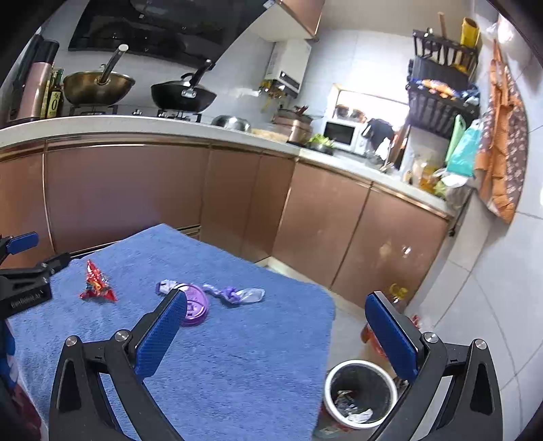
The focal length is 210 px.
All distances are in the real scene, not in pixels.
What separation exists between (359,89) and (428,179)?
904mm

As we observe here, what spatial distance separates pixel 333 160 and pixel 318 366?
3.205 feet

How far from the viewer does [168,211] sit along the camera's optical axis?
653mm

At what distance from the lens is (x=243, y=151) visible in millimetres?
814

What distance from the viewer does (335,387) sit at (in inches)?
20.36

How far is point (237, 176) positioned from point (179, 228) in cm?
32.0

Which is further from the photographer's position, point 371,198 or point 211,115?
point 211,115

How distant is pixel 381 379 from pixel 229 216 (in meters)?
0.886

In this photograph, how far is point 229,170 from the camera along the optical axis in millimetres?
804

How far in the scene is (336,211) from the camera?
3.541 feet

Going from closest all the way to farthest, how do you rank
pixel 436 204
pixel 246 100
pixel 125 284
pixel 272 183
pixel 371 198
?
pixel 125 284, pixel 436 204, pixel 371 198, pixel 272 183, pixel 246 100

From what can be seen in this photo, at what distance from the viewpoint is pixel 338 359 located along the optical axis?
2.697 feet

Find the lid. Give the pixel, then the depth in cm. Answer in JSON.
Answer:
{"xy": [195, 305], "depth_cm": 34.3}

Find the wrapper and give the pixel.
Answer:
(96, 285)

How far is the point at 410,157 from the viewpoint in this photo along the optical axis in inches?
47.79

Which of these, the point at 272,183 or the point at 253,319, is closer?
the point at 253,319

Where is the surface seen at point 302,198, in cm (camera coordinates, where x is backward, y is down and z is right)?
(-118.4, -18.5, 15.0)

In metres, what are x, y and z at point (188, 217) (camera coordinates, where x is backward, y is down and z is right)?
(-0.734, -0.051, -0.327)

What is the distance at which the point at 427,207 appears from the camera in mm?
795
